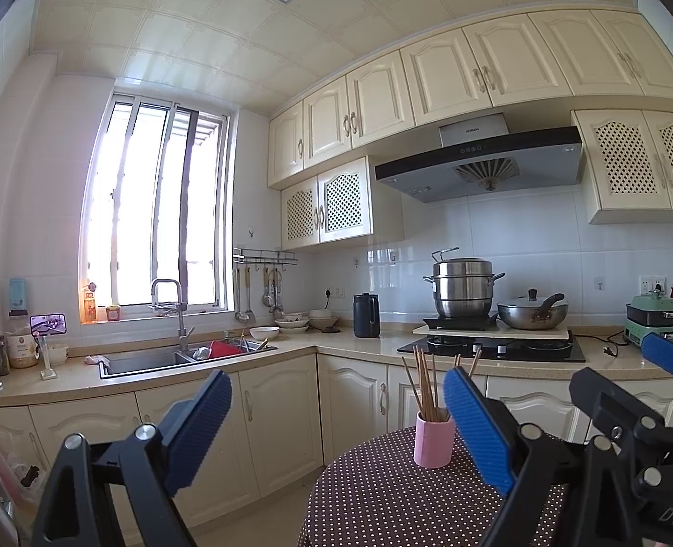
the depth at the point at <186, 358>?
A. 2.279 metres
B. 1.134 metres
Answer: B. 1.134 metres
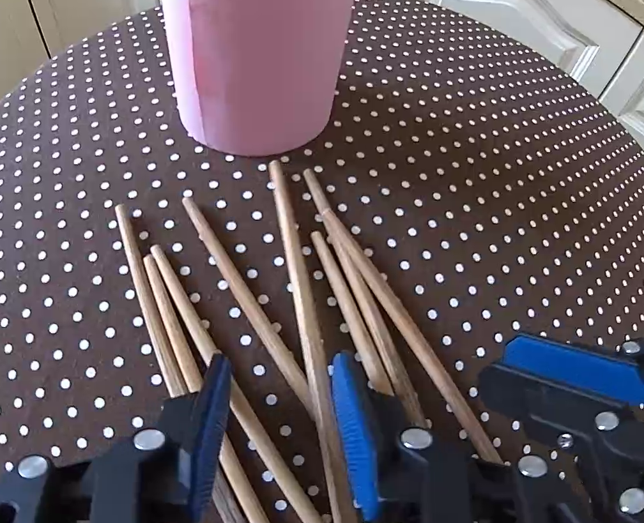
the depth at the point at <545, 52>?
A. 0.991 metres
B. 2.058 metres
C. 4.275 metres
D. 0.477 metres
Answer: D. 0.477 metres
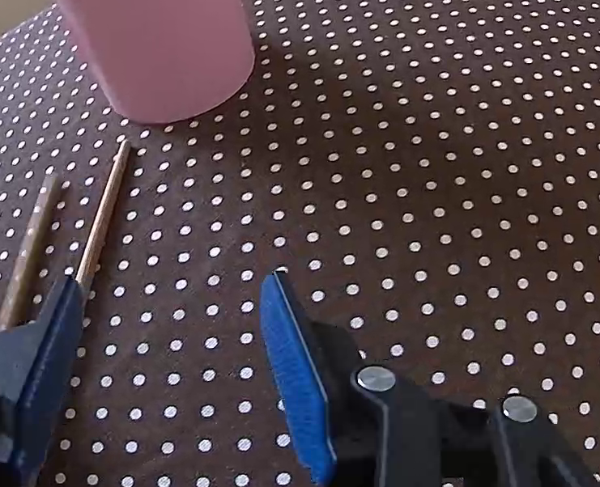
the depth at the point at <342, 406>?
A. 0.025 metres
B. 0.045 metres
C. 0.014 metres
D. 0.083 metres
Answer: D. 0.083 metres
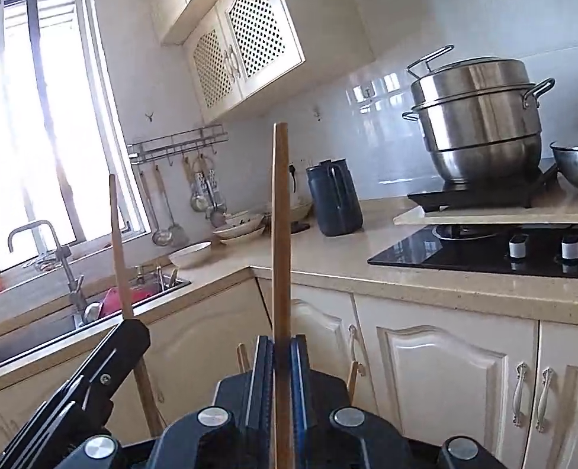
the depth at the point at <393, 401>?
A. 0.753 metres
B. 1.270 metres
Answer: A. 0.753 metres
